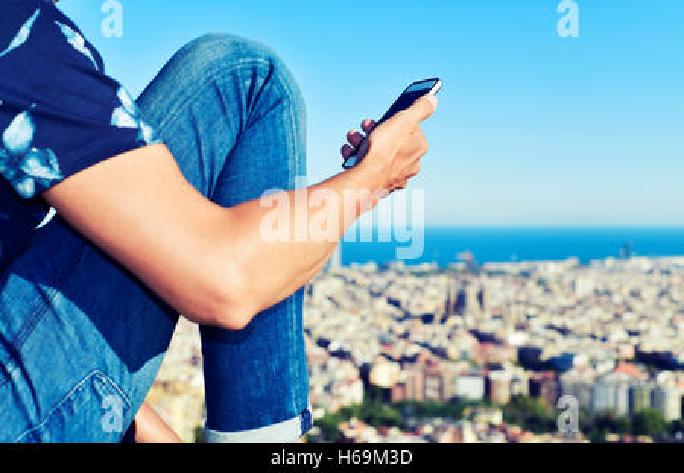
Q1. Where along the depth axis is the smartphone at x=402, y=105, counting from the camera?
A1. That's 89.9 centimetres.

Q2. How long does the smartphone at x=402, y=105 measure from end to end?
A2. 13.0 centimetres, roughly.

